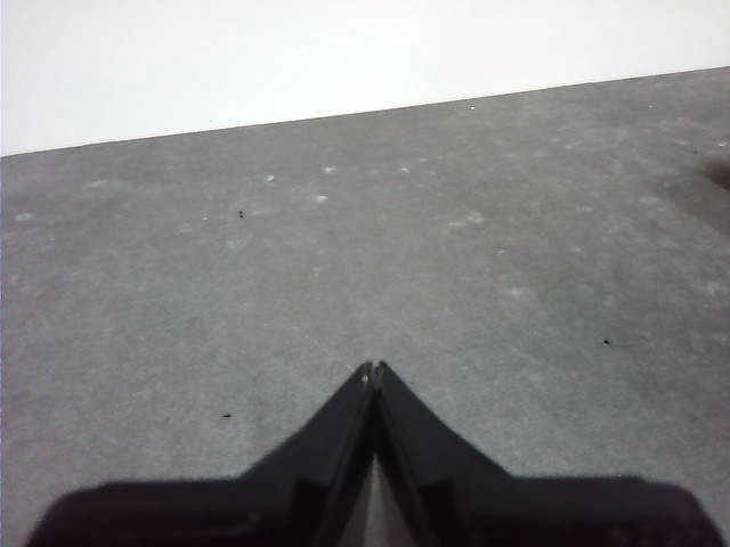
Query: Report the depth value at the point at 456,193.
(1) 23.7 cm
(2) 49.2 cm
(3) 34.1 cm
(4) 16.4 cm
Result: (2) 49.2 cm
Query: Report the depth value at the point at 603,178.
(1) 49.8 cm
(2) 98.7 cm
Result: (1) 49.8 cm
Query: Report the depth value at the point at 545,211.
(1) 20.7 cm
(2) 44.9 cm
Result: (2) 44.9 cm
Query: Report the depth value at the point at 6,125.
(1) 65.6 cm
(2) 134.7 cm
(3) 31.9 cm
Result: (1) 65.6 cm
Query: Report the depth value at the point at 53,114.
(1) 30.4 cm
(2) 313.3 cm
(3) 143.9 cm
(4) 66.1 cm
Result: (4) 66.1 cm
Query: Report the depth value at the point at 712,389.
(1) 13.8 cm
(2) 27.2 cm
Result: (2) 27.2 cm
